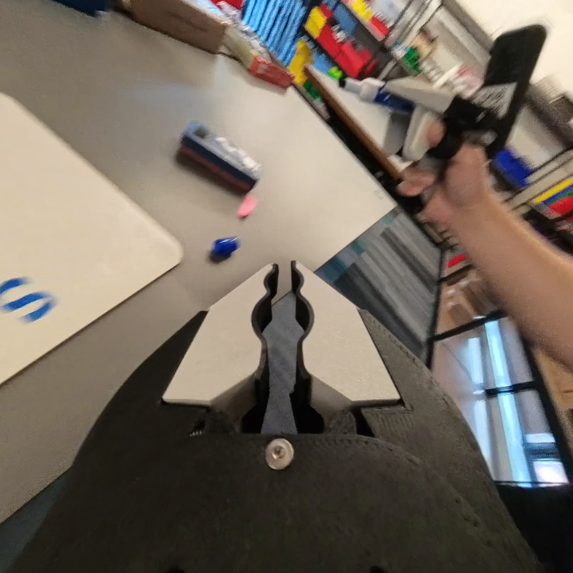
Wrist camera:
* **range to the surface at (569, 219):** 217 cm.
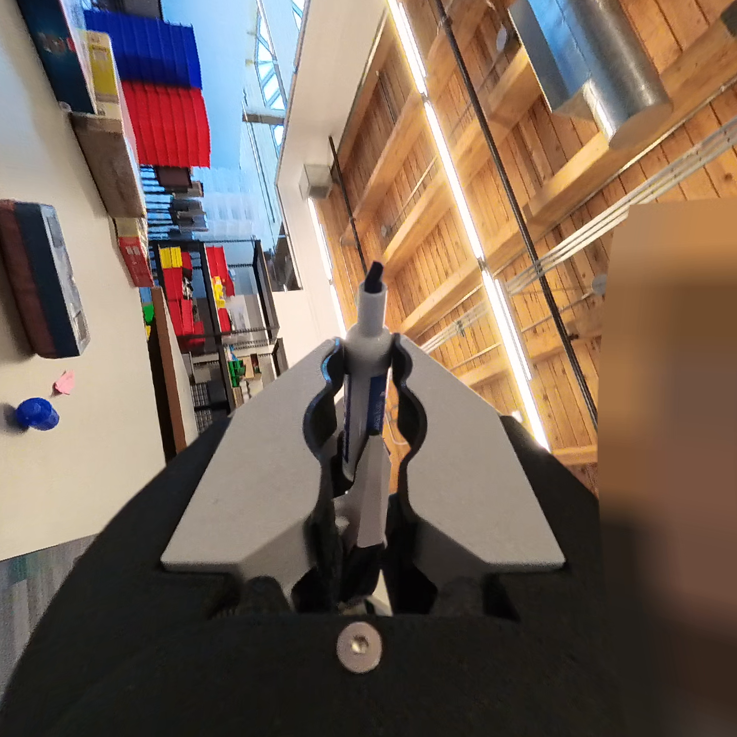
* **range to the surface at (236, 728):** 4 cm.
